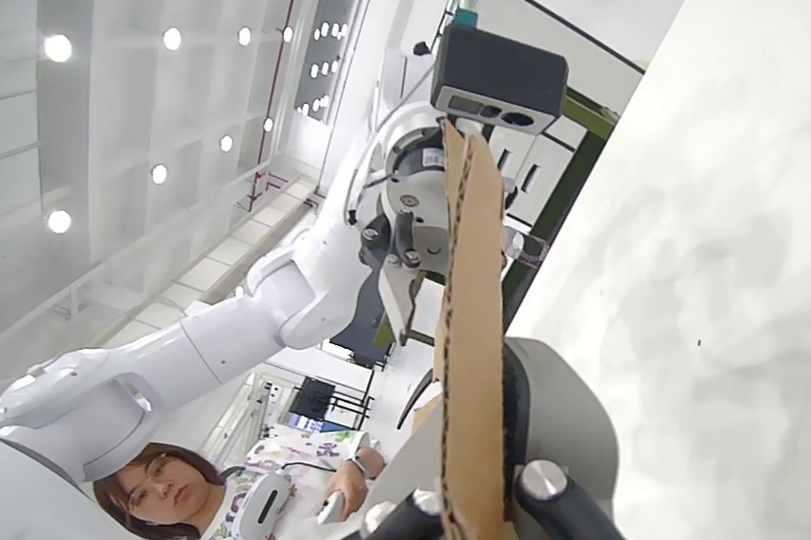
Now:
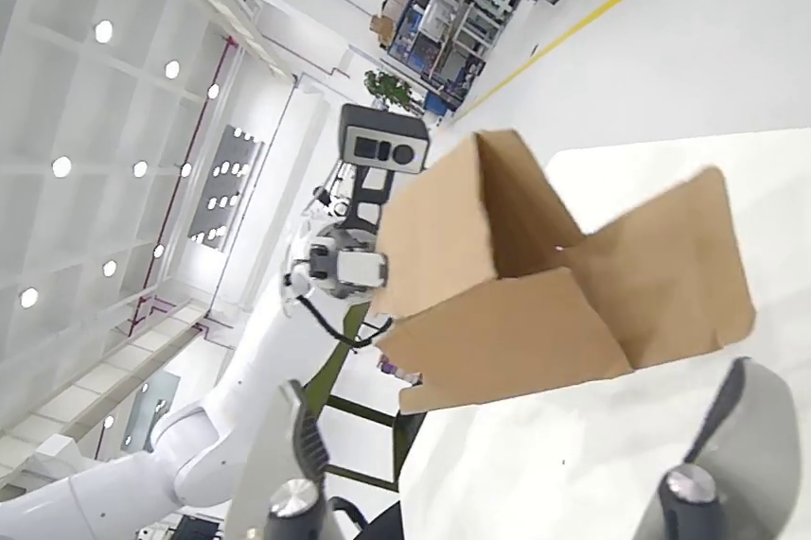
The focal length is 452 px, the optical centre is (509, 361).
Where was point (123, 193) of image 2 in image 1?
[231, 64]
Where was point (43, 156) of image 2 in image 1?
[154, 28]
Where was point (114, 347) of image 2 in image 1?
[237, 222]
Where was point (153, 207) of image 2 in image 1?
[260, 78]
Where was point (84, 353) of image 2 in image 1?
[213, 226]
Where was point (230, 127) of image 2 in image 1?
out of view
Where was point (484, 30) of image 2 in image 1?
out of view
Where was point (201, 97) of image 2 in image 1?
out of view
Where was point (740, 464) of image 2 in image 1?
moved
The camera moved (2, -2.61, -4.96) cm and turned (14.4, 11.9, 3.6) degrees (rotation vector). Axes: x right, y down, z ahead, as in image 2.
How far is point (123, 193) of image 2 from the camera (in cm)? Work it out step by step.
In image 1: (231, 64)
Lens distortion: too large to triangulate
Estimated depth: about 493.1 cm
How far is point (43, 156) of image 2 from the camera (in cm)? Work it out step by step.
In image 1: (154, 28)
Lens distortion: too large to triangulate
Estimated depth: about 376.5 cm
